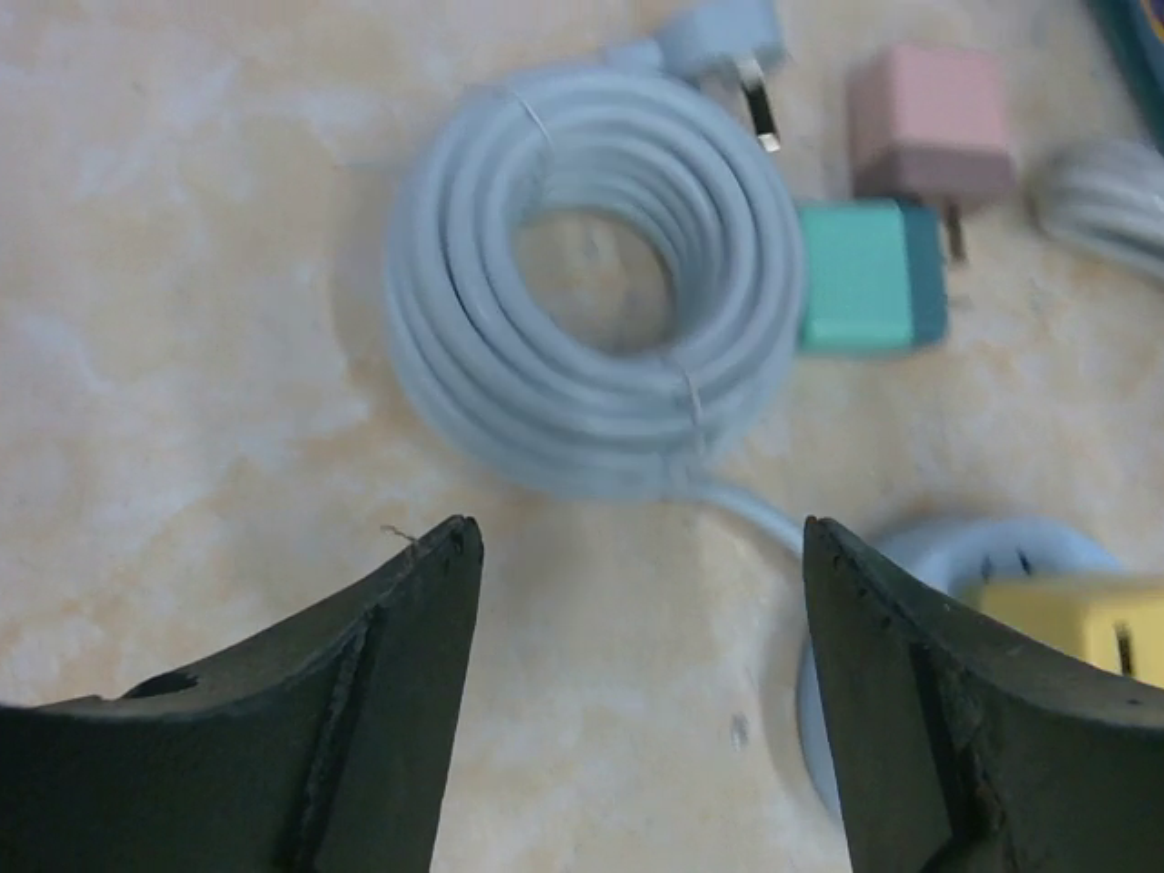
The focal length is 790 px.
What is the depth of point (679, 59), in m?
0.205
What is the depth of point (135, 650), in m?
0.185
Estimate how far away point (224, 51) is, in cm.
20.2
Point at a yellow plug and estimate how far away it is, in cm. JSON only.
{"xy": [1133, 622], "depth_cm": 17.2}
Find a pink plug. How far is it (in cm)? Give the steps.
Location: (930, 144)
Endpoints: (850, 156), (1010, 150)
Size in pixels = √((1010 − 850)² + (156 − 150)²) = 160 px
Physical size ≈ 4.7 cm
Distance from the camera = focal length × physical size ÷ size in pixels = 790 × 4.7 ÷ 160 = 23.2 cm
